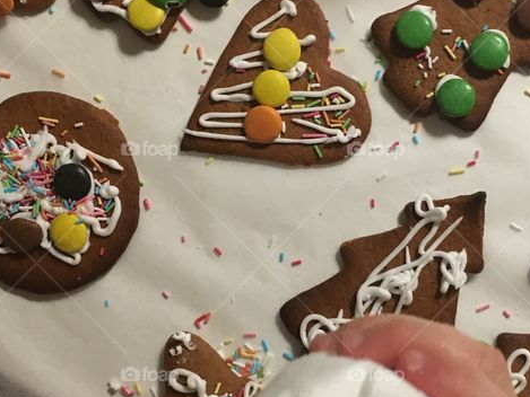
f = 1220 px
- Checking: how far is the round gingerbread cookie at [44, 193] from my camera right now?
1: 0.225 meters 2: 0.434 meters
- 2
